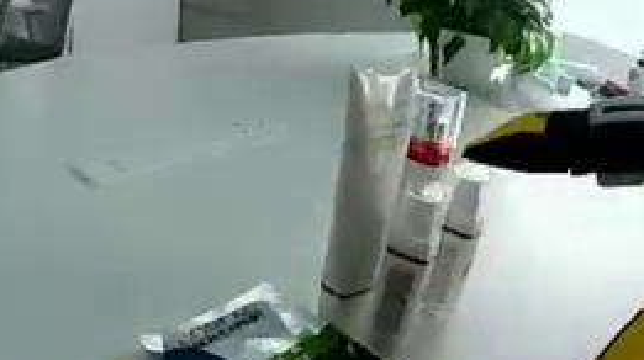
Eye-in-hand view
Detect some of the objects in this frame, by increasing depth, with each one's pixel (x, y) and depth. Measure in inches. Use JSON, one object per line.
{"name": "small clear bottle", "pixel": [423, 200], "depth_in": 11.2}
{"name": "small clear bottle", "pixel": [405, 267], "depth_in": 11.8}
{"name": "small clear bottle", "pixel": [460, 235], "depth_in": 12.9}
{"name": "white power strip", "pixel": [104, 171], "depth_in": 21.7}

